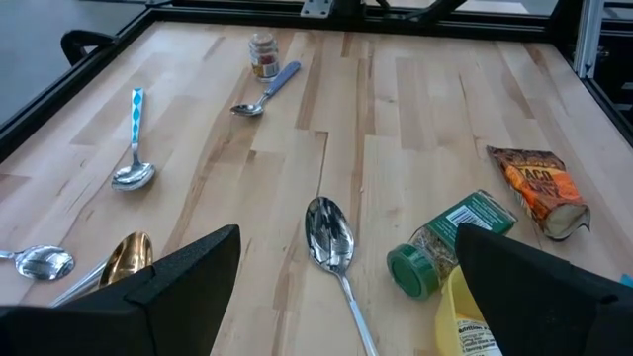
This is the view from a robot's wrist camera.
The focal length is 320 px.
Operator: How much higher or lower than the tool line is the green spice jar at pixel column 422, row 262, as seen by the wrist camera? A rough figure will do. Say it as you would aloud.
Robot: three inches down
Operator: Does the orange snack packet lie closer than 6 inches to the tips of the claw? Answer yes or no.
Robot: no
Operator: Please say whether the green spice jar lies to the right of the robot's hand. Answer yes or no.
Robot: yes
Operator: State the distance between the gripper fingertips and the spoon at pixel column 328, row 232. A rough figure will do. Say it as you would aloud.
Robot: seven inches
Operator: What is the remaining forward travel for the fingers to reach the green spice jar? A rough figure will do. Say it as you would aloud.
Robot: four inches
